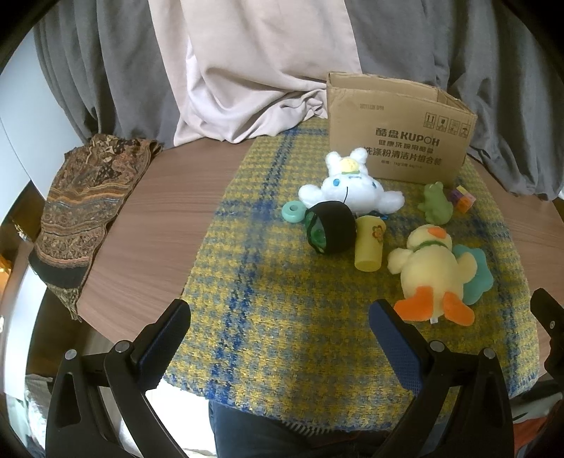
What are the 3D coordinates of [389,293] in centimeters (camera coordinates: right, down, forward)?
(12.2, 6.0, 21.6)

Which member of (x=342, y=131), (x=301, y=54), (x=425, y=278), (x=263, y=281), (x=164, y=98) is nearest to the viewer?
(x=425, y=278)

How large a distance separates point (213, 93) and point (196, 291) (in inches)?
16.21

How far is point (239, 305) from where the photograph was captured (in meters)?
0.237

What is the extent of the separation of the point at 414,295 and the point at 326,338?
96mm

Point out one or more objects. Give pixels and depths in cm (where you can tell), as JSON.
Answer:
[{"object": "black band roll", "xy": [333, 233]}, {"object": "open cardboard box", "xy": [398, 141], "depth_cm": 25.9}, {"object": "teal star", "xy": [474, 275]}, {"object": "round wooden table", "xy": [159, 226], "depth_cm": 34.9}, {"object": "yellow cup", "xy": [369, 243], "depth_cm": 22.5}, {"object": "patterned brown scarf", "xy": [81, 215]}]

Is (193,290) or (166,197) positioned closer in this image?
(193,290)

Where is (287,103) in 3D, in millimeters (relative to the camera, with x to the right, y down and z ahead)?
(16, -335, 462)

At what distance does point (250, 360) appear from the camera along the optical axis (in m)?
0.197

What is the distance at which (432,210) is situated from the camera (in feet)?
0.833

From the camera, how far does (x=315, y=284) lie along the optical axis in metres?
0.238

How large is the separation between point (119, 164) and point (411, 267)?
0.725 meters

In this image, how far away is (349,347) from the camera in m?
0.190

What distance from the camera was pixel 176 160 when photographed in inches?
19.54

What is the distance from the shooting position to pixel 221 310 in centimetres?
23.5

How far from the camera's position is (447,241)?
0.189m

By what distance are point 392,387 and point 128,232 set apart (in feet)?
1.595

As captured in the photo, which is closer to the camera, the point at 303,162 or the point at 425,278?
the point at 425,278
